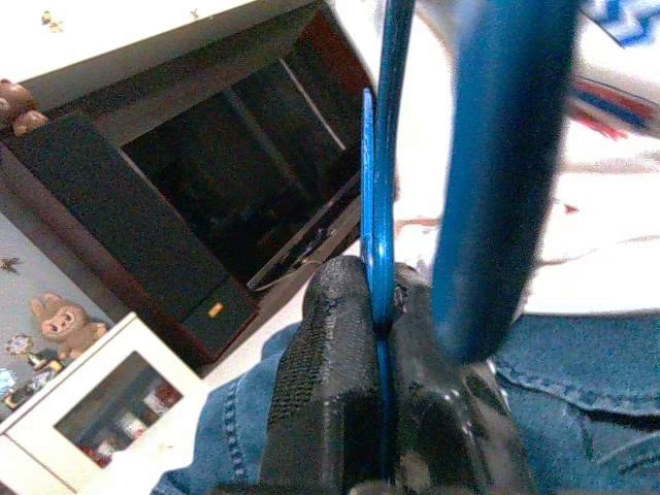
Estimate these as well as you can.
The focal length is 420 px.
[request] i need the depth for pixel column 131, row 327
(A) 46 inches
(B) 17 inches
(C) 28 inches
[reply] A
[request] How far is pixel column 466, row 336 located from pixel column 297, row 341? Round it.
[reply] 1 inch
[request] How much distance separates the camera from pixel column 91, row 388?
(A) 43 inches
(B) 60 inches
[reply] A
